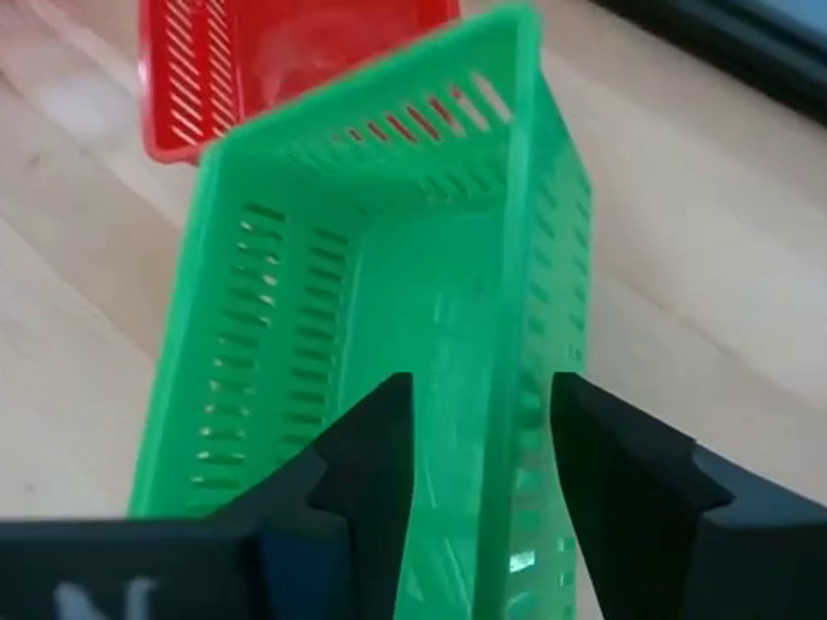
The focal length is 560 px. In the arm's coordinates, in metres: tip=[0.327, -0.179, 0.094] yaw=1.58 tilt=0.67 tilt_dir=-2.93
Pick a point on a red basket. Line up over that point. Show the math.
Red basket: at (236, 52)
Going straight down, the gripper lands at: (491, 404)
Error right in the image ≈ -0.118 m
Error up in the image ≈ 0.172 m
Image right, in the arm's axes = (cos(yaw), sin(yaw)) = (cos(1.58), sin(1.58)) = (-0.009, 1.000)
Image up, in the arm's axes = (-sin(yaw), cos(yaw)) = (-1.000, -0.009)
Move = error right · image right + error up · image up = -0.118 · (-0.009, 1.000) + 0.172 · (-1.000, -0.009) = (-0.171, -0.120) m
Goal = tip + move = (0.327, -0.179) + (-0.171, -0.120) = (0.156, -0.299) m
Length of the move = √((-0.171)² + (-0.120)²) = 0.209 m
Lined up already (within 0.02 m)? 0.209 ≥ 0.02, so no
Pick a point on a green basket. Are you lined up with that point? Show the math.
Green basket: at (386, 255)
Going straight down, the gripper lands at: (491, 404)
Error right in the image ≈ -0.040 m
Error up in the image ≈ 0.061 m
Image right, in the arm's axes = (cos(yaw), sin(yaw)) = (cos(1.58), sin(1.58)) = (-0.009, 1.000)
Image up, in the arm's axes = (-sin(yaw), cos(yaw)) = (-1.000, -0.009)
Move = error right · image right + error up · image up = -0.040 · (-0.009, 1.000) + 0.061 · (-1.000, -0.009) = (-0.061, -0.041) m
Goal = tip + move = (0.327, -0.179) + (-0.061, -0.041) = (0.266, -0.220) m
Length of the move = √((-0.061)² + (-0.041)²) = 0.073 m
Lined up (within 0.02 m)? 0.073 ≥ 0.02, so no
